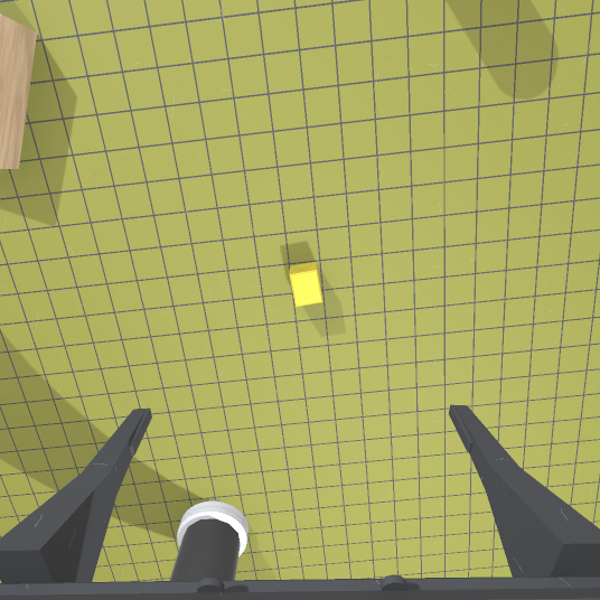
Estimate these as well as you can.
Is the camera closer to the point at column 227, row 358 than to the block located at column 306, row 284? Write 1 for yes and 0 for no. 0
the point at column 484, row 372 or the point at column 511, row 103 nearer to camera point at column 511, row 103
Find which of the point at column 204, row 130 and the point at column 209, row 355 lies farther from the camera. point at column 209, row 355
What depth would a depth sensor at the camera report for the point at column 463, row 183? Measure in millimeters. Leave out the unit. 407
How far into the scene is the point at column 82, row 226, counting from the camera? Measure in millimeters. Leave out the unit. 418
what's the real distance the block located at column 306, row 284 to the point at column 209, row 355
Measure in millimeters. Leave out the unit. 149
